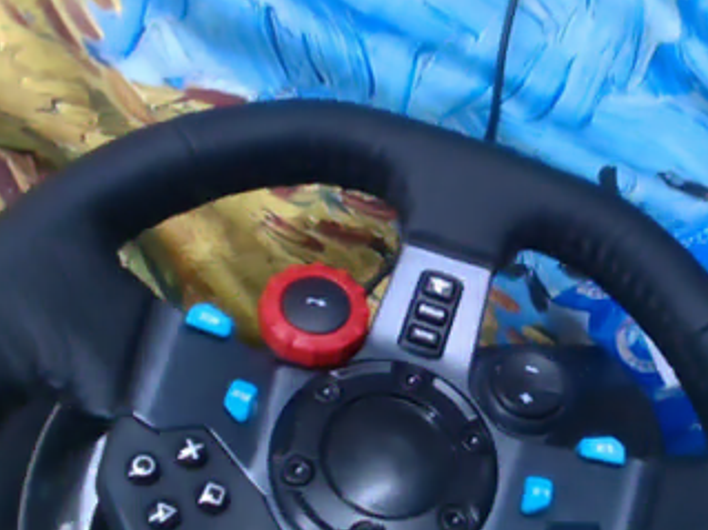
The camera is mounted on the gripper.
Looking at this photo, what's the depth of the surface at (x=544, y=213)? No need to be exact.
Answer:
35 centimetres
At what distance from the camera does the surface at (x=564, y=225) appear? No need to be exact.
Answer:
35 centimetres
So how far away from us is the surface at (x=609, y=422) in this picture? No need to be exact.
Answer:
38 centimetres
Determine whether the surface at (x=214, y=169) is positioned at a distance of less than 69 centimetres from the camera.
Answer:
Yep
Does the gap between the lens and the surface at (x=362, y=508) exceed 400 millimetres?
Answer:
Nope
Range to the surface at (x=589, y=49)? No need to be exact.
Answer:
46 centimetres
